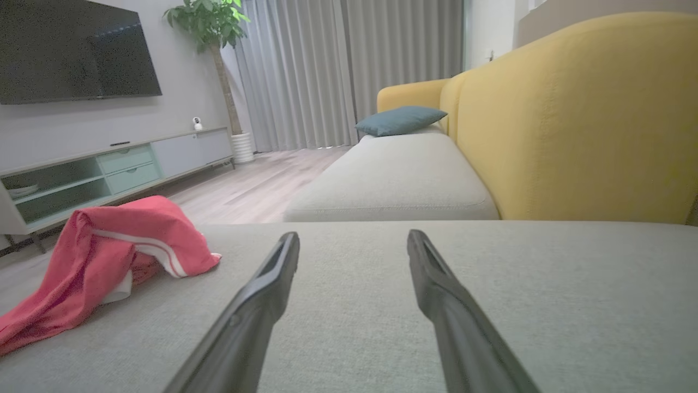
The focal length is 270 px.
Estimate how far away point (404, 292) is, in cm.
28.6
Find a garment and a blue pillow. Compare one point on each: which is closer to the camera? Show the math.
Garment: pixel (137, 236), depth ≈ 34.8 cm
Blue pillow: pixel (396, 121), depth ≈ 165.7 cm
Depths: 34.8 < 165.7
Closer to the camera: garment
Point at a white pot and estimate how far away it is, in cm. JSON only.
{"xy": [243, 154], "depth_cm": 341.2}
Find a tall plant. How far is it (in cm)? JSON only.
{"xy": [209, 18], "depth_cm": 279.8}
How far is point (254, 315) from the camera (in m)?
0.072
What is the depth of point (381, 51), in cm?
331.8
